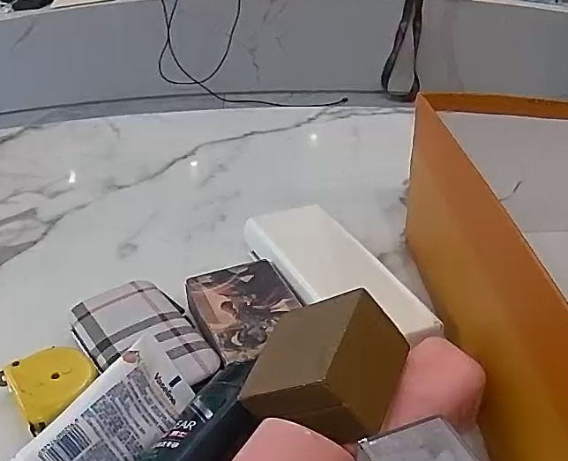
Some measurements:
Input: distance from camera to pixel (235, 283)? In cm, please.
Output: Close to 40.7 centimetres.
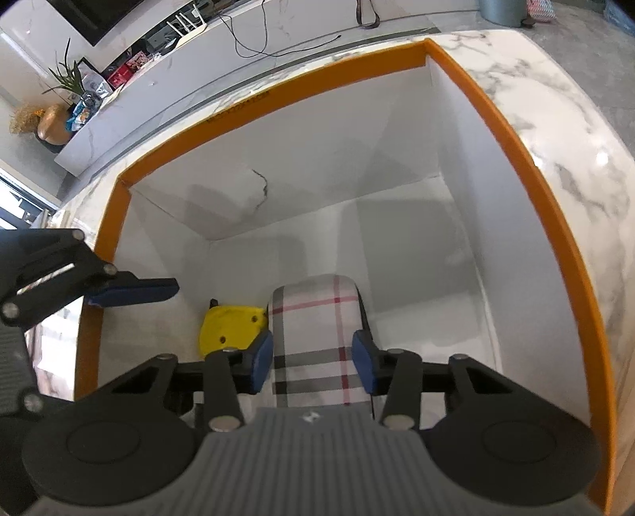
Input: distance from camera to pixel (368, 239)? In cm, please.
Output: Close to 20.7 centimetres.
